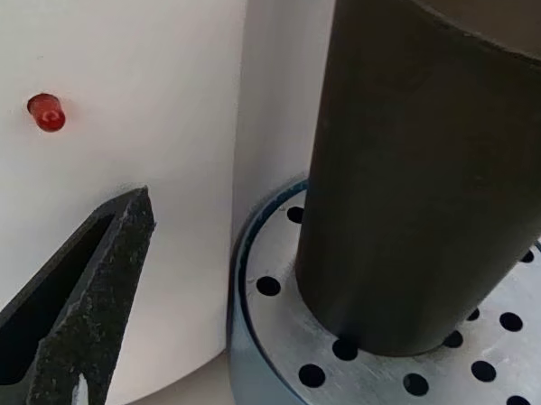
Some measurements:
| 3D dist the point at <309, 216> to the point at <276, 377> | 0.047 meters |
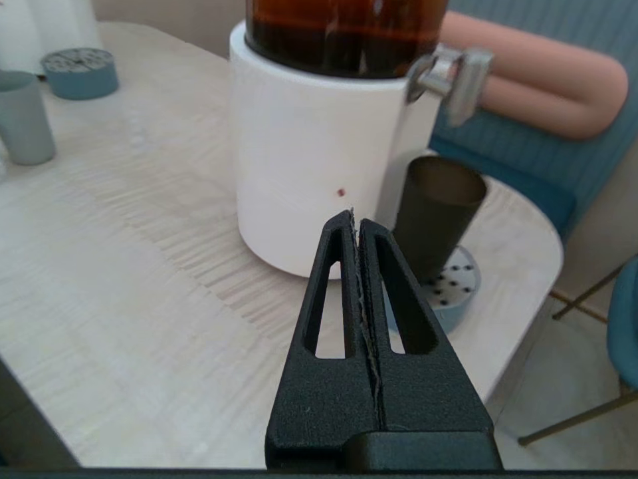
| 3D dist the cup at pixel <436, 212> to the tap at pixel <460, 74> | 0.113 meters |
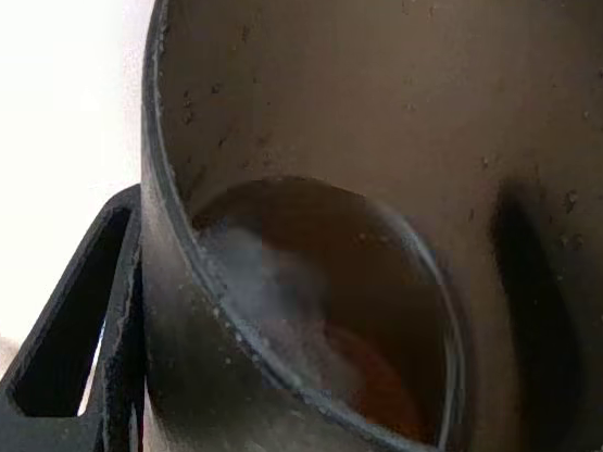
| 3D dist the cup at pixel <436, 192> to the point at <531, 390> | 0.033 meters |
